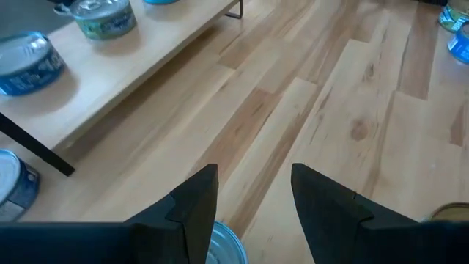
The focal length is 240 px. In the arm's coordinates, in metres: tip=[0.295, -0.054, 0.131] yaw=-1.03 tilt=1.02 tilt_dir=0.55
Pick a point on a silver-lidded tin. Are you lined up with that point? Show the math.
Silver-lidded tin: pixel (105, 17)
Where the gripper would land, going straight down: (249, 249)
Gap right in the picture ≈ -0.201 m
Gap up in the picture ≈ 0.290 m
Picture right, in the arm's axes = (cos(yaw), sin(yaw)) = (cos(-1.03), sin(-1.03)) = (0.515, -0.857)
Picture up, in the arm's axes = (-sin(yaw), cos(yaw)) = (0.857, 0.515)
Move = gap right × picture right + gap up × picture up = -0.201 × (0.515, -0.857) + 0.290 × (0.857, 0.515) = (0.145, 0.322) m
New position = tip + move = (0.295, -0.054) + (0.145, 0.322) = (0.440, 0.268) m
Distance to move = √(0.145² + 0.322²) = 0.353 m
Lined up (within 0.02 m)? 0.353 ≥ 0.02, so no
